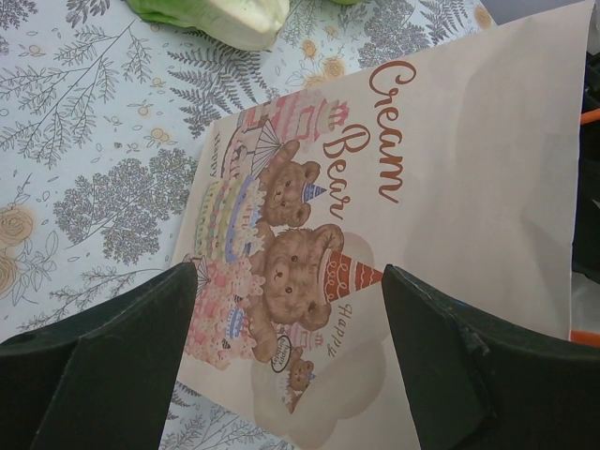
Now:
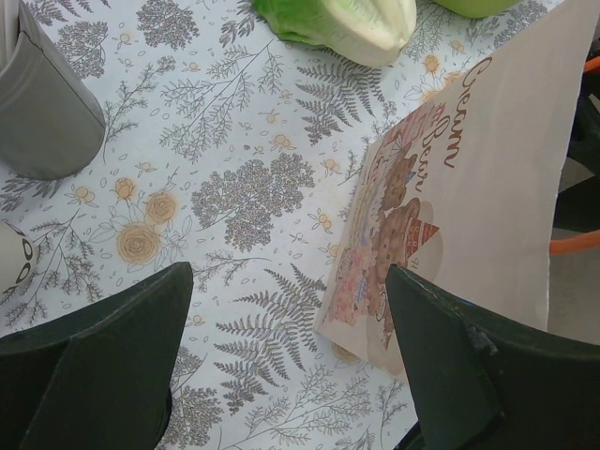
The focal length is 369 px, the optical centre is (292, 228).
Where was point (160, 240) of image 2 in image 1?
[17, 265]
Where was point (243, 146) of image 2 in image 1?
[113, 144]
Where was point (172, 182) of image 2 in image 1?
[24, 193]
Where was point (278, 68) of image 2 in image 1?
[146, 53]
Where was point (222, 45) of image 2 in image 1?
[71, 25]
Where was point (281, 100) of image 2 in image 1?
[153, 90]
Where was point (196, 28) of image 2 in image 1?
[32, 3]
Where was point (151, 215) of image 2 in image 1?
[0, 236]
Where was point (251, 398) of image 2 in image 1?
hidden
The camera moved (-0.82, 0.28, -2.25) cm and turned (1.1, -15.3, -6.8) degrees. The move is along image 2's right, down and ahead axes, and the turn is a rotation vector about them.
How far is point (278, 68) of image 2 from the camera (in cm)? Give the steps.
In image 1: (146, 53)
Lens distortion: small
Corrected for the turn = (146, 53) rotated by (-1.1, 15.3, 6.8) degrees = (271, 62)
Disparity in x = 271 − 278 = -7 px, too small to triangulate
Depth by eye ≈ 39.9 cm
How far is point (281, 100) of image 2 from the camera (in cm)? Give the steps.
In image 1: (153, 90)
Lens distortion: small
Corrected for the turn = (153, 90) rotated by (-1.1, 15.3, 6.8) degrees = (273, 96)
Disparity in x = 273 − 281 = -8 px, too small to triangulate
Depth by eye ≈ 39.7 cm
